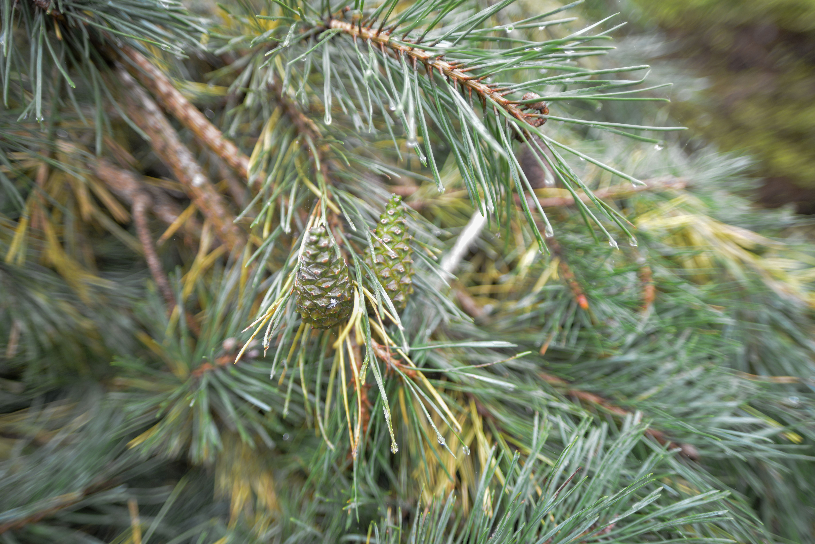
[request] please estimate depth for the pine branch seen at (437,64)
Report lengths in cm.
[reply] 18.6 centimetres
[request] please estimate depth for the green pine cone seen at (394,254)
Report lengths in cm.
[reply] 18.8 centimetres
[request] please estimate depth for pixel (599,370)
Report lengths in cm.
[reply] 26.6 centimetres
